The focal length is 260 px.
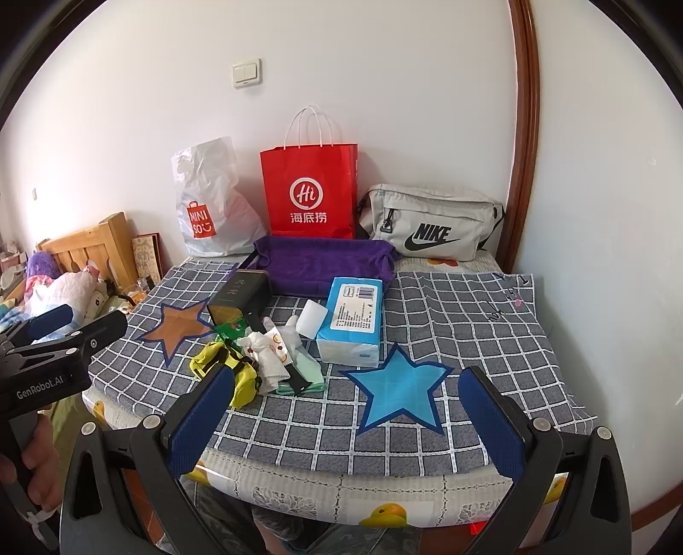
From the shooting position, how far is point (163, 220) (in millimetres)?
808

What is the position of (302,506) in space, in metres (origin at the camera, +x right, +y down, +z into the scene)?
(-0.051, 0.246, 0.222)

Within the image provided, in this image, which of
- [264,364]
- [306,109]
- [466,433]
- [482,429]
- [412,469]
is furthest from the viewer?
[306,109]

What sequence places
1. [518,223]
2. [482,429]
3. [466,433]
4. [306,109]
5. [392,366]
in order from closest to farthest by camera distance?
[482,429], [466,433], [392,366], [306,109], [518,223]

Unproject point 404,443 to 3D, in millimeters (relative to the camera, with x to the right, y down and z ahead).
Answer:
(71, 190, 281)

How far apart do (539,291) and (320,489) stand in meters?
0.699

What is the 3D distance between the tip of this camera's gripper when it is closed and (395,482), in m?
0.226

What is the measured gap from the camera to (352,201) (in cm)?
62.8

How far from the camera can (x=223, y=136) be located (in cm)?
63.6

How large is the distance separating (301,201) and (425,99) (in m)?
0.450

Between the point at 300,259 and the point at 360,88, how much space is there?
1.637 ft

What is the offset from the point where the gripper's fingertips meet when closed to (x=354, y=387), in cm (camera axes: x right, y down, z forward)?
(0.9, 9.9, 22.4)

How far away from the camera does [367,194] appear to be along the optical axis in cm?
66.5

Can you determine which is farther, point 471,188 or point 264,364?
point 471,188

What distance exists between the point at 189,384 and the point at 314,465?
0.236 m

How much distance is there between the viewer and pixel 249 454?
26.3 cm

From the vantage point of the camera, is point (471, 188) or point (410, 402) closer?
point (410, 402)

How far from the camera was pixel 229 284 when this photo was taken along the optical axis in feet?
1.523

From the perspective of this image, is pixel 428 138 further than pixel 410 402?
Yes

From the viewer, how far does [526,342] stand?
400 mm

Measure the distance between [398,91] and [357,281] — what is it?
1.763 feet

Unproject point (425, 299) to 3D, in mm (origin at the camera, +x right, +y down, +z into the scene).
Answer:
(157, 19, 513)

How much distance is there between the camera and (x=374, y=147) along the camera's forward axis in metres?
0.649

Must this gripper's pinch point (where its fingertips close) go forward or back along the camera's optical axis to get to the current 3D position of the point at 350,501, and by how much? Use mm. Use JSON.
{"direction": "forward", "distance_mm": 97}

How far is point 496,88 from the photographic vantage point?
1.627 feet

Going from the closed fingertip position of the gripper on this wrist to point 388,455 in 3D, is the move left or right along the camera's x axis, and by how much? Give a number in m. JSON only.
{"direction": "right", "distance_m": 0.049}

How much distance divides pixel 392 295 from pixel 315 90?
583 millimetres
